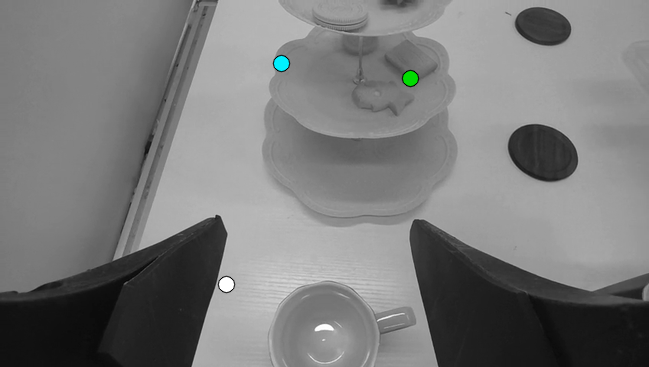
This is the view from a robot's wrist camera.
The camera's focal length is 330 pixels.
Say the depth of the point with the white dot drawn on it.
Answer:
Close to 37.7 centimetres.
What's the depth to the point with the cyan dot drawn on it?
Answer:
38.2 centimetres from the camera.
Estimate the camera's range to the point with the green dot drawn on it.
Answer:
I'd estimate 36.7 centimetres.
